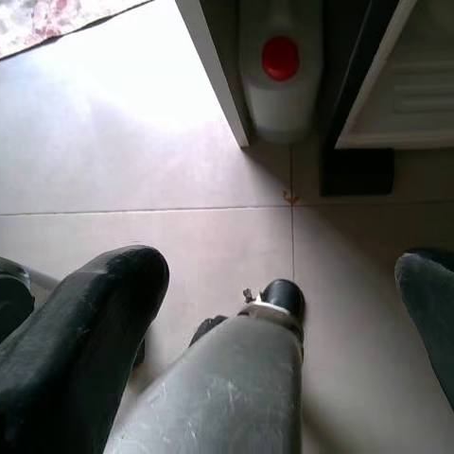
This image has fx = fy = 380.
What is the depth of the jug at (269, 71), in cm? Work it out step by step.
Physical size ≈ 9.1 cm
Opposite edges: (240, 71), (322, 71)
Size in the image = 322 - 240 = 82 px
Distance from the camera = focal length × physical size / size in the image = 380 × 9.1 / 82 = 42.2 cm
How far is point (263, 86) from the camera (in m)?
0.433
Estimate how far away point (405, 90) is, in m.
0.528
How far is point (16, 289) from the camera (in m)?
0.344
